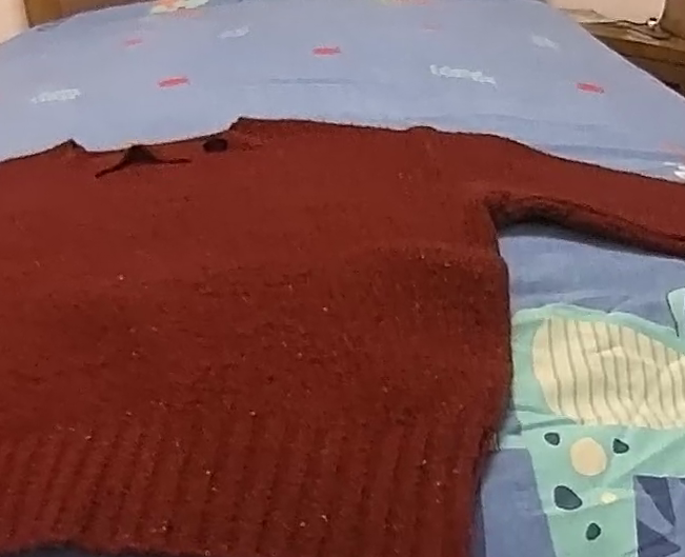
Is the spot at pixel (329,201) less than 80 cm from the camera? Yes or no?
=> Yes
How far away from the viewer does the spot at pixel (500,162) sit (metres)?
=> Approx. 0.525 m
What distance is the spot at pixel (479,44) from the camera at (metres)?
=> Approx. 1.062 m
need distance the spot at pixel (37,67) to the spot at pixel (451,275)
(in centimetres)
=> Approx. 107.2 cm
